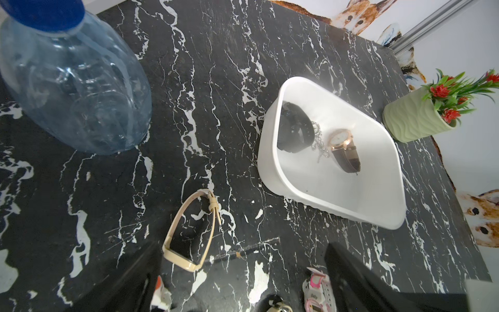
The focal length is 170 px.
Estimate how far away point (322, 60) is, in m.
0.402
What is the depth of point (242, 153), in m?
0.250
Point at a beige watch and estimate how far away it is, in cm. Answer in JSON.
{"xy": [189, 232], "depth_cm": 19.5}
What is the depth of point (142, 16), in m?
0.249
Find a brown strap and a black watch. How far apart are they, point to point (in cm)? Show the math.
Brown strap: pixel (343, 145), depth ≈ 29.8 cm
Black watch: pixel (294, 132), depth ≈ 23.6 cm
Difference across the image ≈ 10.3 cm
Depth difference = 29.8 − 23.6 = 6.2 cm
Total distance = √(difference across the image² + depth difference²) = √(10.3² + 6.2²) = 12.0 cm
